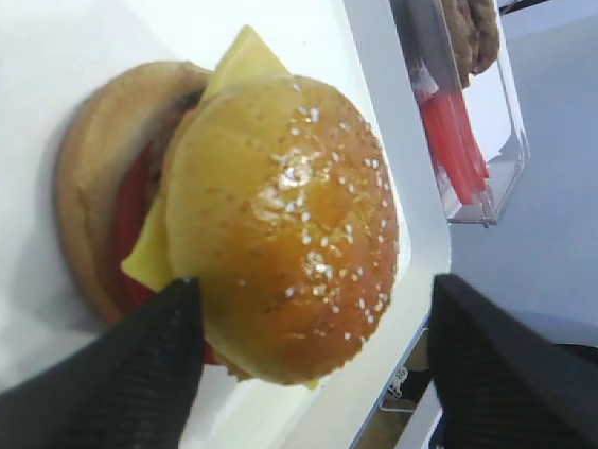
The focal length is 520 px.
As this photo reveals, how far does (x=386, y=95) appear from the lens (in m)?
0.304

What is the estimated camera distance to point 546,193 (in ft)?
5.003

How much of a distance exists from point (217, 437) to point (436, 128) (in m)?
0.213

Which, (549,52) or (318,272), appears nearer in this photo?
(318,272)

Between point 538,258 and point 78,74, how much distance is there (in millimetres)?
1694

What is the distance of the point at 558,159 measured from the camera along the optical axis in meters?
1.465

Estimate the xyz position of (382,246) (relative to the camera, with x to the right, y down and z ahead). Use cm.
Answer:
(2.3, 0.6, 14.5)

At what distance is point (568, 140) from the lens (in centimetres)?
142.8

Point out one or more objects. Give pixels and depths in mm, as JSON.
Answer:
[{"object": "hamburger", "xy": [238, 226], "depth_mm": 117}]

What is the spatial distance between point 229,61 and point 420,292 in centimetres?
19.9

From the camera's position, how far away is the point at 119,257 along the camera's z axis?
0.144 meters

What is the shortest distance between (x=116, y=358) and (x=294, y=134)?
6.6cm

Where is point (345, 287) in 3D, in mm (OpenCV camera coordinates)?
(11, 15, 128)

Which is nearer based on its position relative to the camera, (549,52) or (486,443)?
(486,443)

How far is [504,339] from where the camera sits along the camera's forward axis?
87 mm

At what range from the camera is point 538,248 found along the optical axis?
5.308 ft

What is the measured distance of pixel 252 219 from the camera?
0.118m

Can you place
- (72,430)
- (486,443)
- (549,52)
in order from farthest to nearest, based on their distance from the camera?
(549,52) > (486,443) > (72,430)
